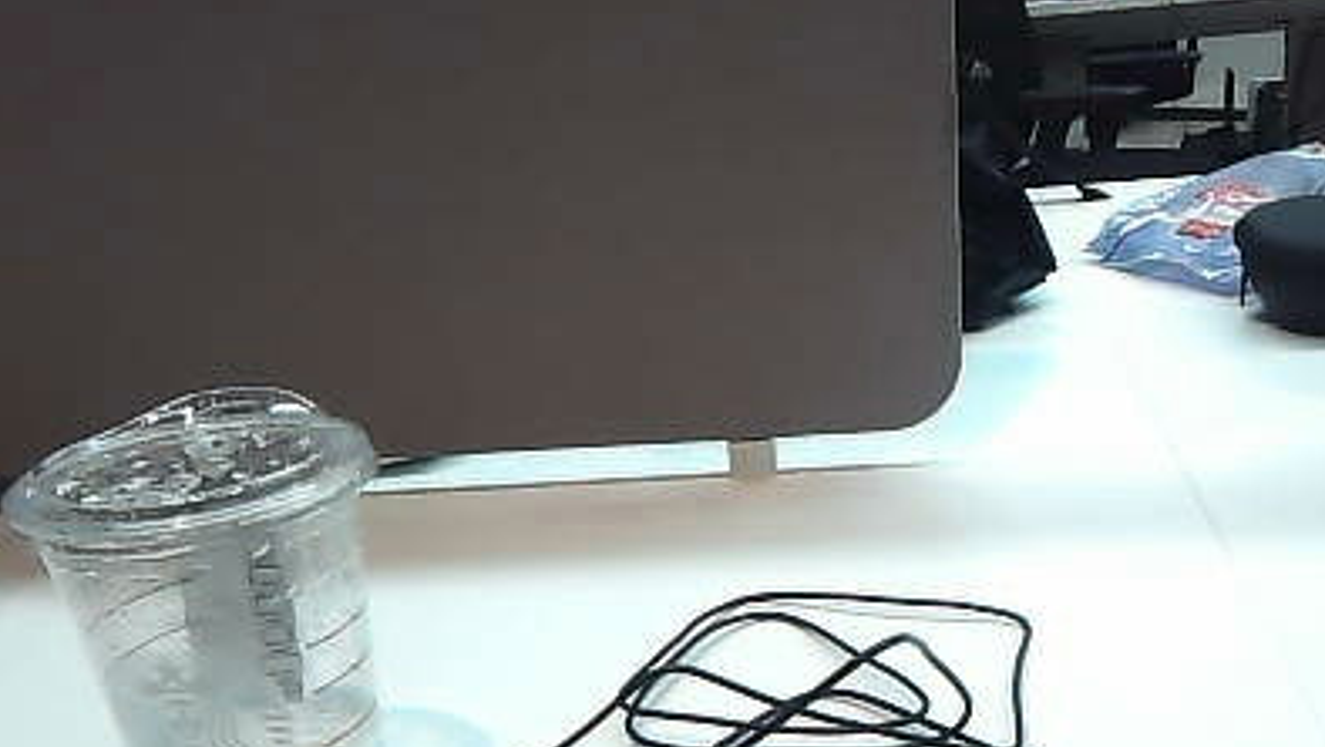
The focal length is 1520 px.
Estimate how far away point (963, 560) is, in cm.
61.8
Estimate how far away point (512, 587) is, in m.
0.630
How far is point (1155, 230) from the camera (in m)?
1.051
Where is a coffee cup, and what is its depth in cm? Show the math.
Position in the image: (206, 641)
Opposite edges: (105, 698), (365, 571)
Apparent size = sqrt((365 - 105)^2 + (698 - 571)^2) = 289 px
Actual size ≈ 7.6 cm
Distance from the camera = focal length * actual size / apparent size = 1520 * 7.6 / 289 = 40.0 cm
